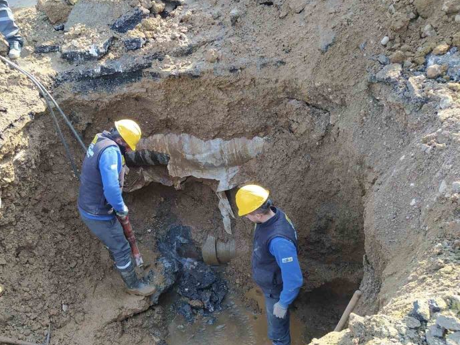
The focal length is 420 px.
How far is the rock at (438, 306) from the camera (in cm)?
208.0
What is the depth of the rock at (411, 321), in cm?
208.8
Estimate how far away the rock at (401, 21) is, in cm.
355.9
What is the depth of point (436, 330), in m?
2.018
